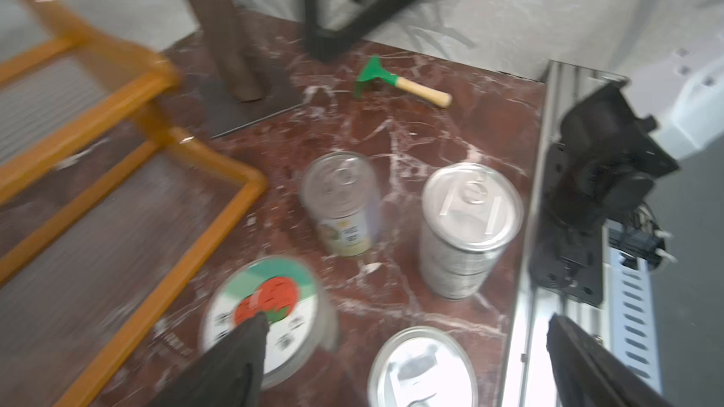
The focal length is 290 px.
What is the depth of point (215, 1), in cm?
36.9
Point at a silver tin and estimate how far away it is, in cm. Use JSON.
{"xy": [421, 390], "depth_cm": 20.8}
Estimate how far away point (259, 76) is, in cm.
45.2
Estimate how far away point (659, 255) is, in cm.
32.6
